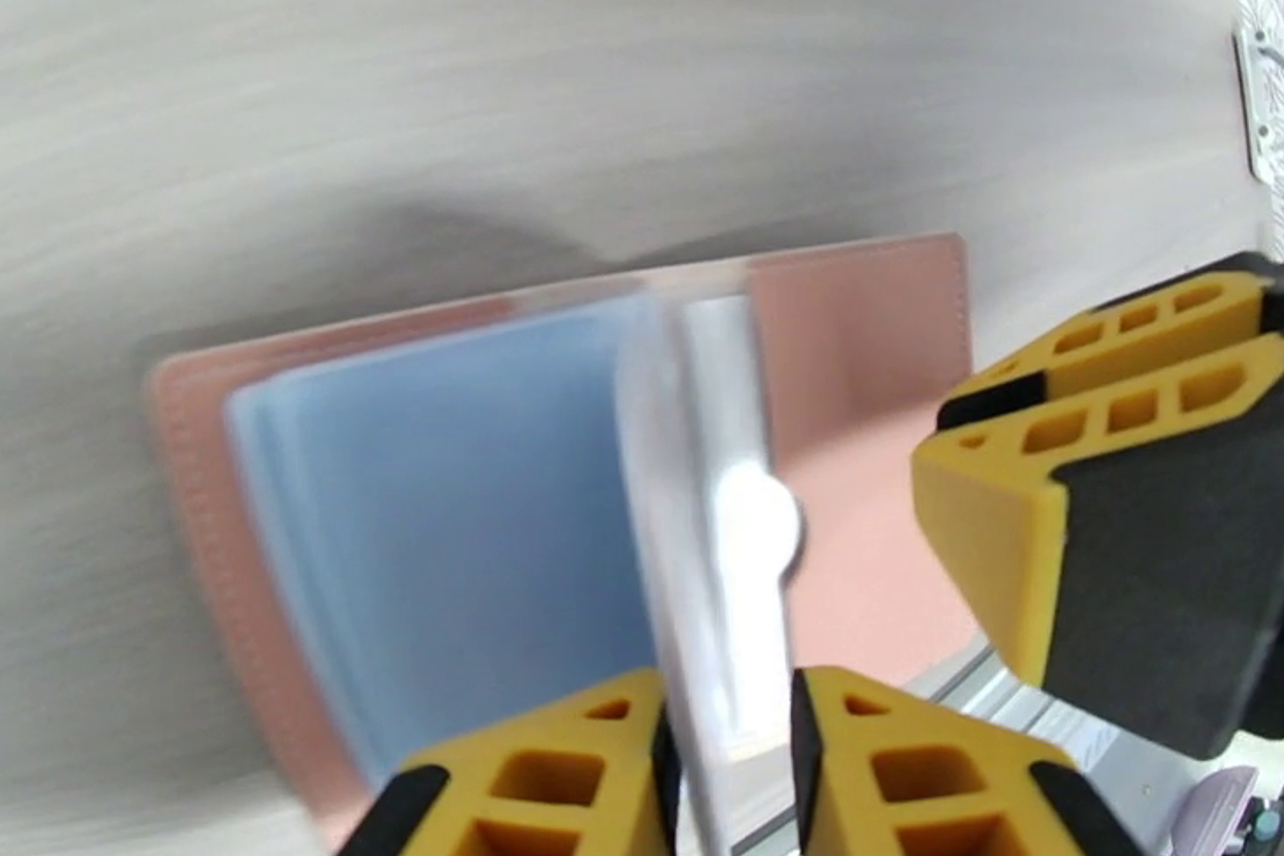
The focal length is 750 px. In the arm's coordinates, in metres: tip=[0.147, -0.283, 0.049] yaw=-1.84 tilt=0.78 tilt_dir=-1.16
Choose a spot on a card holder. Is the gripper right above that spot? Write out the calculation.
Card holder: at (860, 356)
Spot straight below the gripper: (603, 628)
Gap right in the image ~ 0.055 m
Gap up in the image ~ 0.045 m
Image right, in the arm's axes = (cos(yaw), sin(yaw)) = (cos(-1.84), sin(-1.84)) = (-0.266, -0.964)
Image up, in the arm's axes = (-sin(yaw), cos(yaw)) = (0.964, -0.266)
Move = gap right * image right + gap up * image up = 0.055 * (-0.266, -0.964) + 0.045 * (0.964, -0.266) = (0.029, -0.065) m
Target = tip + move = (0.147, -0.283) + (0.029, -0.065) = (0.176, -0.348) m
Length of the move = sqrt(0.029**2 + (-0.065)**2) = 0.071 m
Lined up (within 0.02 m)? 0.071 >= 0.02, so no
